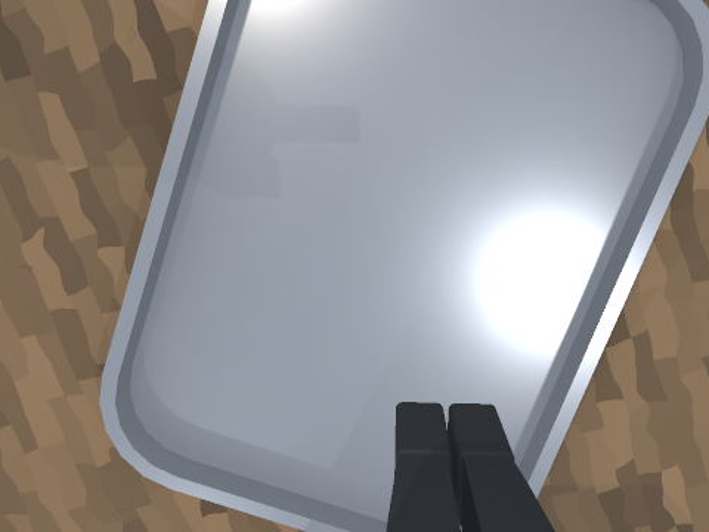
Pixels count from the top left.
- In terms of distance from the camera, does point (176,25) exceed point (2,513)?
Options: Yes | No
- No
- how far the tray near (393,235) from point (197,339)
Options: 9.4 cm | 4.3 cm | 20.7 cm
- 9.4 cm
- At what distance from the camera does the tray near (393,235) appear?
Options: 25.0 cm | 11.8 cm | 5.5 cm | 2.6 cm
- 25.0 cm
